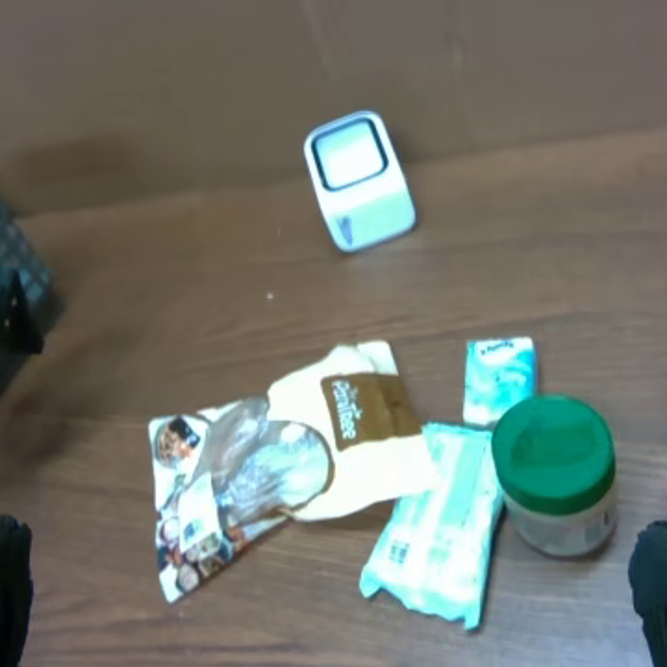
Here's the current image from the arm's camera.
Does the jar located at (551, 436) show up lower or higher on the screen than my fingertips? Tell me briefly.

The jar located at (551, 436) is higher in the picture.

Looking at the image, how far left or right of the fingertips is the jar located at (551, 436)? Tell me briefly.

Maybe 4.4 inches right.

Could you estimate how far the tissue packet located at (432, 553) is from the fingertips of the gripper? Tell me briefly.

Close to 12.0 inches.

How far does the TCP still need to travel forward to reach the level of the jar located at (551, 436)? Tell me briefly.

About 8.2 inches.

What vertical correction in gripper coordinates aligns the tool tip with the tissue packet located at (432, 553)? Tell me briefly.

It's 8.3 inches down in the gripper's frame.

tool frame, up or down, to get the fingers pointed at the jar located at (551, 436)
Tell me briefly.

Shift down.

